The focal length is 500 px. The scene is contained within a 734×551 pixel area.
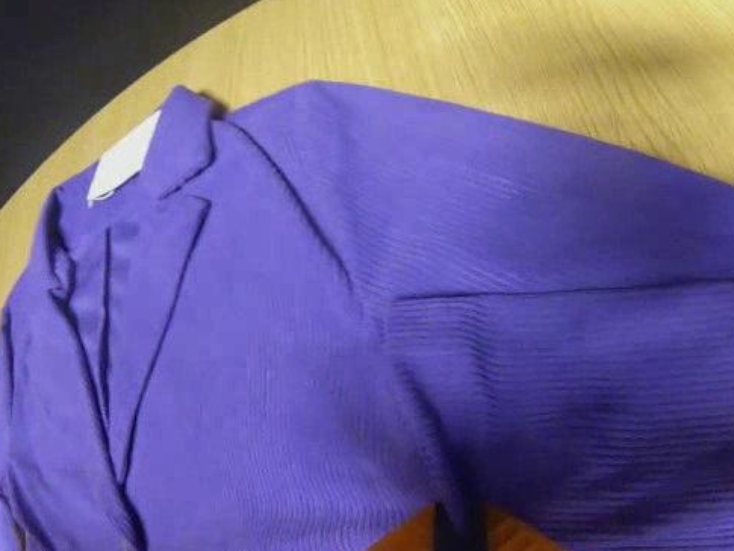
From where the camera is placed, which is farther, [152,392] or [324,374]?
[152,392]

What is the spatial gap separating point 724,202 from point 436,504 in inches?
6.23

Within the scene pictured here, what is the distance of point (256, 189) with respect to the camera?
0.248 metres

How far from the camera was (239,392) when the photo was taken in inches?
8.53

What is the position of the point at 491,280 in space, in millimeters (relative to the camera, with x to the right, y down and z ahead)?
(46, 2, 175)

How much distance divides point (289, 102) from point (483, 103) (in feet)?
0.367

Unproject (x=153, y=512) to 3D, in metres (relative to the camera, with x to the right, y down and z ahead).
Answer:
(-0.127, 0.145, 0.225)

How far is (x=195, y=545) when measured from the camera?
0.671ft

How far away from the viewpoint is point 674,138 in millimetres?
161

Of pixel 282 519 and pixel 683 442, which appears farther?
pixel 282 519

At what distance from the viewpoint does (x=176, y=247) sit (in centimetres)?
26.4

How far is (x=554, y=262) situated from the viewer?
16.5 cm

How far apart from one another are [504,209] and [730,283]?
0.091m

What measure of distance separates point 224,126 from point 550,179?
19.5 centimetres

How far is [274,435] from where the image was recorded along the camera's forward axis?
20.0 centimetres

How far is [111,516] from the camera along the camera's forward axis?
231mm

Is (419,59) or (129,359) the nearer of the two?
(419,59)
